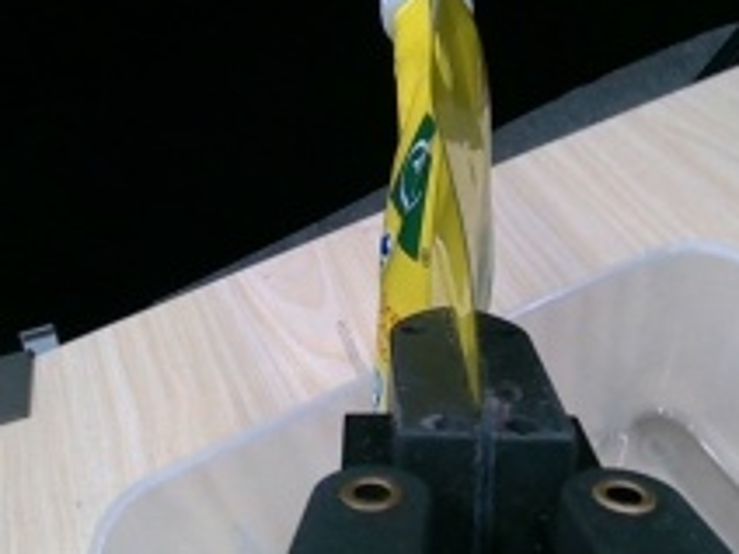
hey which is further back, the spot at (723, 221) or the spot at (280, 475)
Answer in a sentence.
Answer: As for the spot at (723, 221) and the spot at (280, 475), the farther away is the spot at (723, 221).
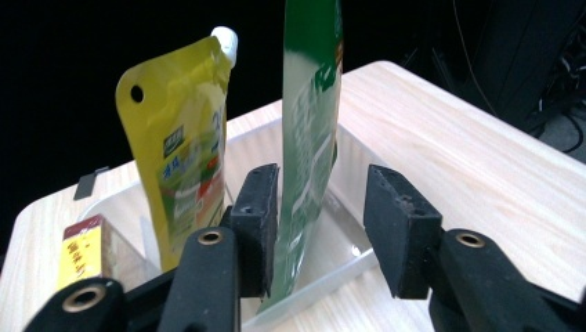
hey which is further back, the spot at (552, 231) or the spot at (243, 18)
Answer in a sentence.
Answer: As for the spot at (552, 231) and the spot at (243, 18), the farther away is the spot at (243, 18).
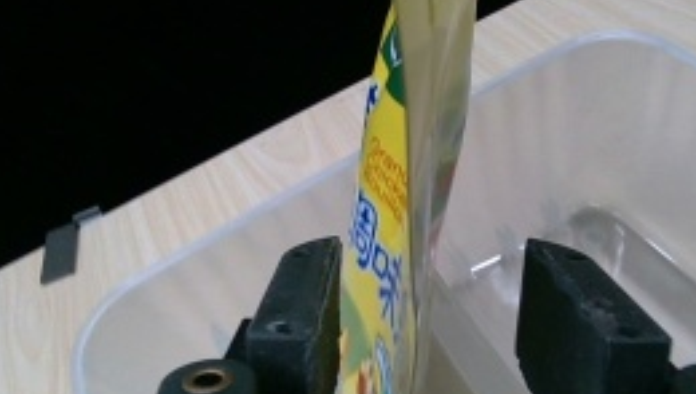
hey which is further back, the spot at (617, 258) or the spot at (30, 226)
Answer in a sentence.
Answer: As for the spot at (617, 258) and the spot at (30, 226), the farther away is the spot at (30, 226).
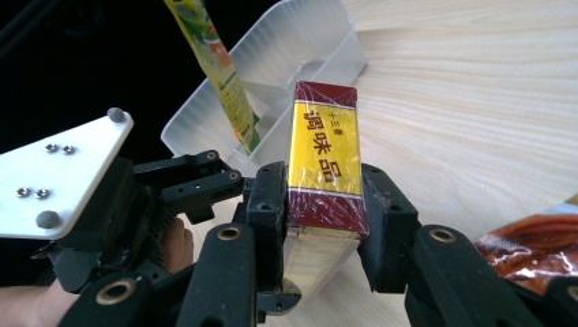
hey which is further back, the red snack packet at (532, 239) or the yellow spout pouch at (214, 61)
Answer in a sentence.
Answer: As for the red snack packet at (532, 239) and the yellow spout pouch at (214, 61), the farther away is the yellow spout pouch.
